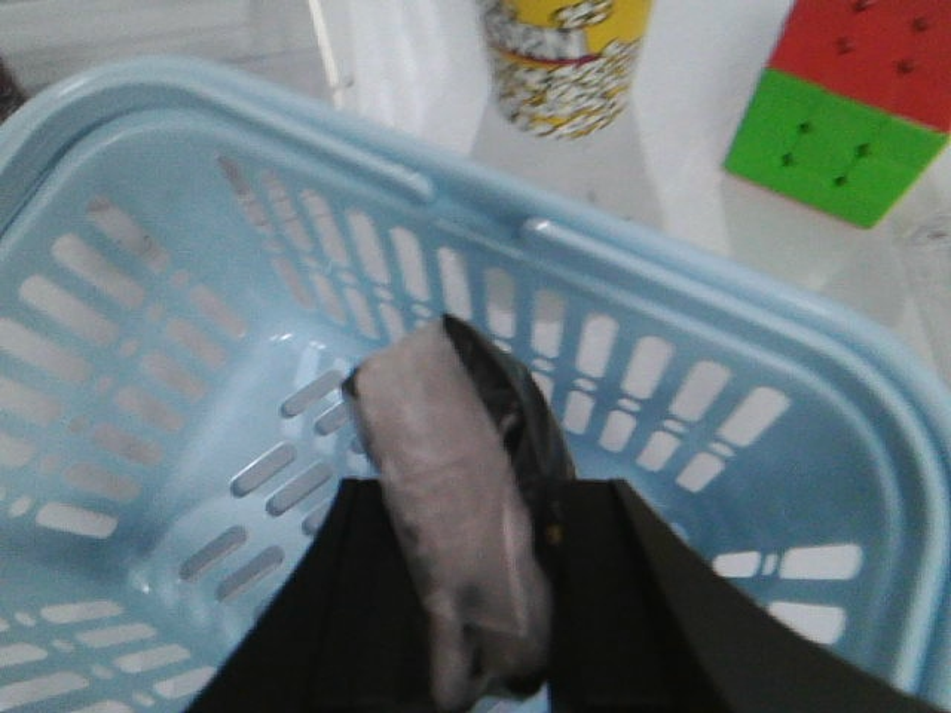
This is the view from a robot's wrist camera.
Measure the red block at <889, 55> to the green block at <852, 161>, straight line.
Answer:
51 millimetres.
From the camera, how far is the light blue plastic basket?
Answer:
321 millimetres.
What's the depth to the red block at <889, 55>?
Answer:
347 millimetres.
